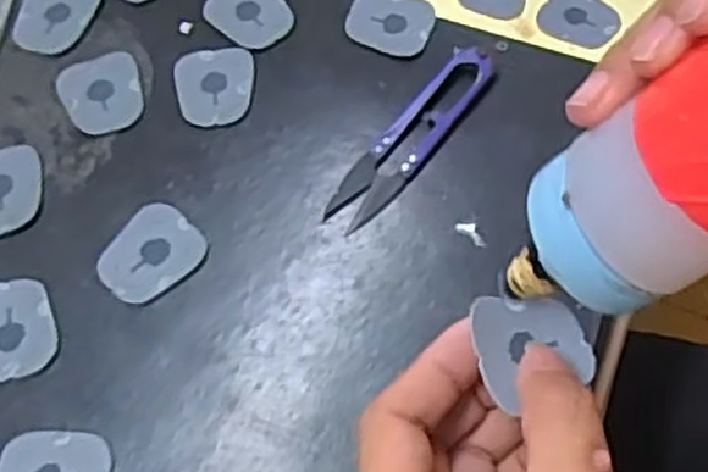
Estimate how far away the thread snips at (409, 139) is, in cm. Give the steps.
Endpoints: (483, 50), (329, 222)
True size ≈ 9.9 cm
Apparent size = √((483 - 329)² + (222 - 50)²) = 231 px
Focal length ≈ 910 px
Depth = focal length × true size / apparent size = 910 × 9.9 / 231 = 39.0 cm
